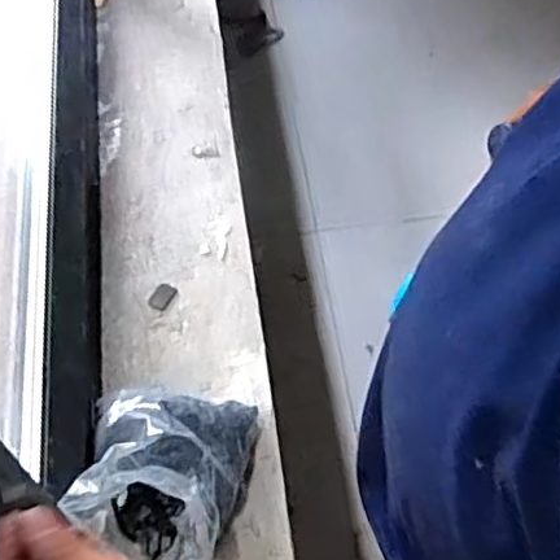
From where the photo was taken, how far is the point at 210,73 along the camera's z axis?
1.130 metres

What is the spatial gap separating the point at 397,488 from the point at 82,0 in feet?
3.094

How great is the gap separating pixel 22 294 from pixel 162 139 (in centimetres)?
30.6

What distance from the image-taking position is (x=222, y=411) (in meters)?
0.820

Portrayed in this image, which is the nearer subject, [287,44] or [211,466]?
[211,466]

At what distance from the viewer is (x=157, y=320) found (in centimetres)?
92.0

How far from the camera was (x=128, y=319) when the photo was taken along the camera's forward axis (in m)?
0.916

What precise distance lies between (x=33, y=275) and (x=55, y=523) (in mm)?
536

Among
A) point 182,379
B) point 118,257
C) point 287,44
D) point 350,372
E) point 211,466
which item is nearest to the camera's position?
point 211,466

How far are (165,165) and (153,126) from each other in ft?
0.227

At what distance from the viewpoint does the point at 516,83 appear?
2194 mm

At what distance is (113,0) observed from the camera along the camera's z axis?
1.188m

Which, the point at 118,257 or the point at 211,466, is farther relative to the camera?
the point at 118,257

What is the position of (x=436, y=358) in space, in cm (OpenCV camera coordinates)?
(7.1, 3.6, 36.2)

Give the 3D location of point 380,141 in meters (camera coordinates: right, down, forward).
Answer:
(0.275, -0.378, 2.155)

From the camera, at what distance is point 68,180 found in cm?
96.8

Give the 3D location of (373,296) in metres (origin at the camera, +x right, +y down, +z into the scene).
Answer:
(0.197, 0.034, 1.662)

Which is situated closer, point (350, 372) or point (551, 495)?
point (551, 495)

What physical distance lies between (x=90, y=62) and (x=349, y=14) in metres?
1.225

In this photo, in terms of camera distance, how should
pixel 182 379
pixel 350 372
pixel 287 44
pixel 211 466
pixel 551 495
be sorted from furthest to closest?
1. pixel 287 44
2. pixel 350 372
3. pixel 182 379
4. pixel 211 466
5. pixel 551 495

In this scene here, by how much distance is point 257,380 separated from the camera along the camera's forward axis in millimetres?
878

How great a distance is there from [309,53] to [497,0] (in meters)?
0.555

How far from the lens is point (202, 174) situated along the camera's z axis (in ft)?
3.415
